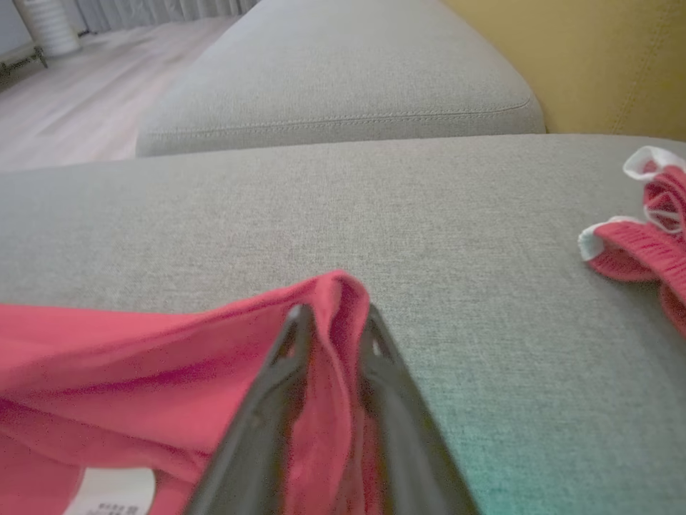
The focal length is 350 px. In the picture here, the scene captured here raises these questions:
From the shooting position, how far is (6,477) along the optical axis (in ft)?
0.325

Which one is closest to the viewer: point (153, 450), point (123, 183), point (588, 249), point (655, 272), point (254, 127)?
point (153, 450)

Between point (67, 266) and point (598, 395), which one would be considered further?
point (67, 266)

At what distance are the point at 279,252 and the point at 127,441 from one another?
10.5cm

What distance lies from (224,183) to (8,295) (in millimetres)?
138

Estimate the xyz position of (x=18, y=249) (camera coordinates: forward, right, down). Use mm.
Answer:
(198, -192, -5)

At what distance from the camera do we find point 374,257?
177 mm

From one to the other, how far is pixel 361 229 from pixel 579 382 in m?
0.119

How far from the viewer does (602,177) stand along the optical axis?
0.775 ft

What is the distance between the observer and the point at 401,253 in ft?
0.586

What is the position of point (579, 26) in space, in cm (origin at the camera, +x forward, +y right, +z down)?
(41.5, 26.5, -26.0)

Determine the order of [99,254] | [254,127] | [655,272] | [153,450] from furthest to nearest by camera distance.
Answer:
[254,127]
[99,254]
[655,272]
[153,450]

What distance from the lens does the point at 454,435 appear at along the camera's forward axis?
113 mm

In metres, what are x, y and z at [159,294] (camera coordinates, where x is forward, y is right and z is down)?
(0.162, -0.086, 0.017)

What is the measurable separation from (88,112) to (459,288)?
1902 mm

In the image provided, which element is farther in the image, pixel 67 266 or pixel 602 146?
pixel 602 146

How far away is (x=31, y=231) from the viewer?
212mm

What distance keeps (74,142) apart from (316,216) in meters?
1.515

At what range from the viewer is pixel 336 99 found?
446 mm

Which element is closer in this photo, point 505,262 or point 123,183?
point 505,262

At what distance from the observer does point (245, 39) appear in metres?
0.631

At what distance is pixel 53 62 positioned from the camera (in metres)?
2.323
